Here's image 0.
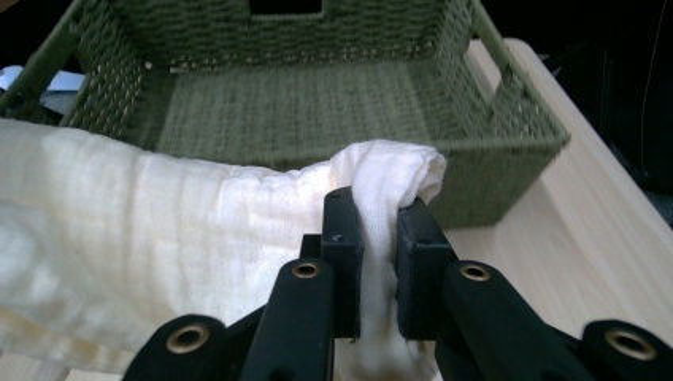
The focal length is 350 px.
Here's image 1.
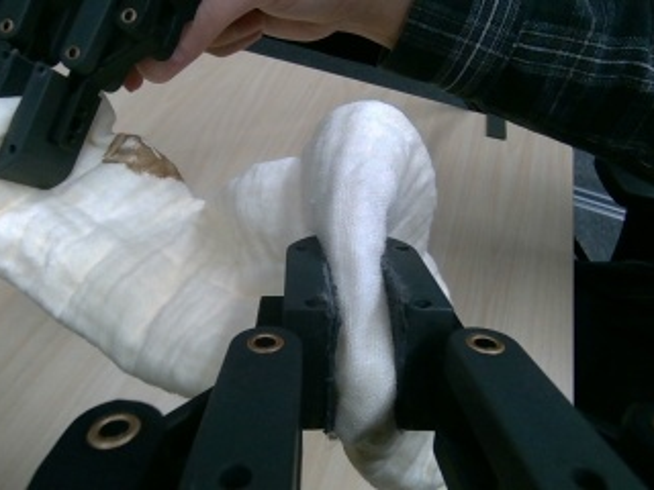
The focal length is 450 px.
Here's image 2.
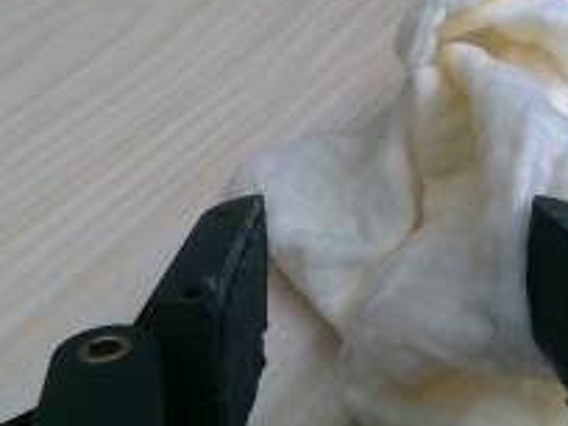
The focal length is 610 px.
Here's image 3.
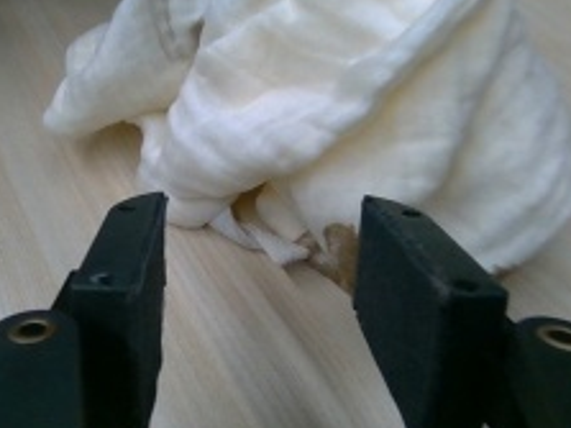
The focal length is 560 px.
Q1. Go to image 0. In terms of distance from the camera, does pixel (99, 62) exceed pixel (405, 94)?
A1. no

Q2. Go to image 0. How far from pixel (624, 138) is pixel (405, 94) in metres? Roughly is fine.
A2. 1.19

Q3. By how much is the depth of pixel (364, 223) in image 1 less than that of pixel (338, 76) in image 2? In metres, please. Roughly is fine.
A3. 0.12

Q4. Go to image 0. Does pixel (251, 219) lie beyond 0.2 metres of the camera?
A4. no

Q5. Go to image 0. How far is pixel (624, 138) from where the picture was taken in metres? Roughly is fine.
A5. 1.19

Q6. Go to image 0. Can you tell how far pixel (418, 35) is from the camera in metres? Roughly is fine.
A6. 0.44

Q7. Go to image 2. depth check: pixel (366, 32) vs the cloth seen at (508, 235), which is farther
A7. pixel (366, 32)

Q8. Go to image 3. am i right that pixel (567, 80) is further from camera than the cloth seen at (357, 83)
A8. yes

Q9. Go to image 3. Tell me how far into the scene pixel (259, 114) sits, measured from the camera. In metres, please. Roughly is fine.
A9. 0.14

